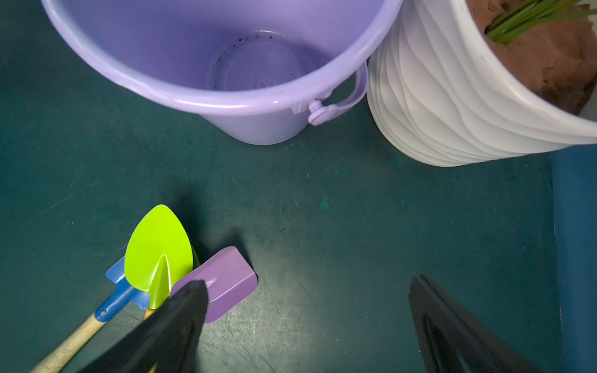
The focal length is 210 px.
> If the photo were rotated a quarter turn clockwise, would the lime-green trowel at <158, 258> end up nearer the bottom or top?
top
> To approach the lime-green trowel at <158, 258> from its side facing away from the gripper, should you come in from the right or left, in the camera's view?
left
